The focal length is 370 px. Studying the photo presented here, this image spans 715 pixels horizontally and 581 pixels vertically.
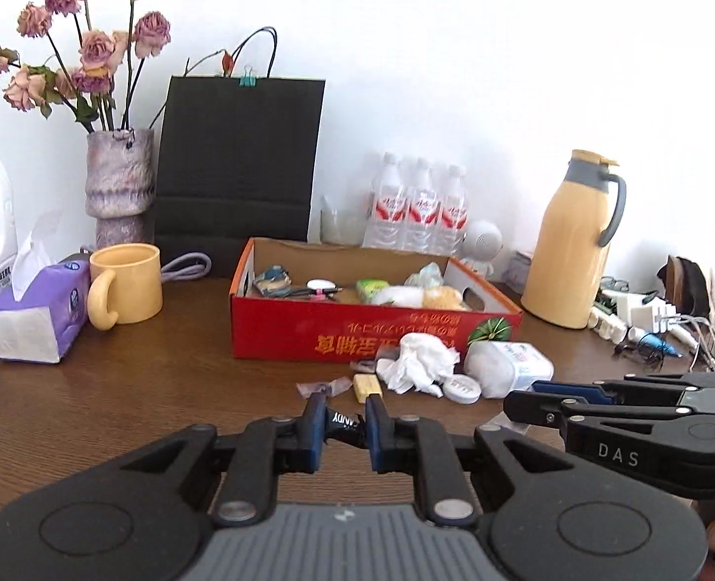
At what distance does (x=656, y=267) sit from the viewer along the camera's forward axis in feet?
2.832

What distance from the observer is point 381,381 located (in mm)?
367

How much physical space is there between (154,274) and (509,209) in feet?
2.236

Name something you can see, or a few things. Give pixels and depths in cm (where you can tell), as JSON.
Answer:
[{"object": "black candy wrapper", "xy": [343, 424]}, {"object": "bench", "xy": [100, 416], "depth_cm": 24.5}]

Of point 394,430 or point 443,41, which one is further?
point 443,41

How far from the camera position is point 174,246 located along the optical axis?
549mm

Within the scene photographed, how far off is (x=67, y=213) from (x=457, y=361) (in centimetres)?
76.5

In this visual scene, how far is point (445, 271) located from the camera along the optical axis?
24.44 inches

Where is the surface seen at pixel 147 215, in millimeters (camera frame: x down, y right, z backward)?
(-136, -368, -568)

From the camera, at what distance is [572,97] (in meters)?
0.654

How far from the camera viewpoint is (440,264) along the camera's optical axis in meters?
0.616

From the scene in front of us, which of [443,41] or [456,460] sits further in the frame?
[443,41]

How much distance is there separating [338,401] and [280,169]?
36.8cm

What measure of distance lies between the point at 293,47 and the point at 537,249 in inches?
22.66

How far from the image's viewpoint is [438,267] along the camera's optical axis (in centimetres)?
55.8

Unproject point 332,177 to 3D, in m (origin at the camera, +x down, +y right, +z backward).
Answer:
(-0.209, -0.044, -0.664)

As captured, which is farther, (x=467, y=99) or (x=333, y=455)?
(x=467, y=99)

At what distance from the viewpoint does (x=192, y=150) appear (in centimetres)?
50.7
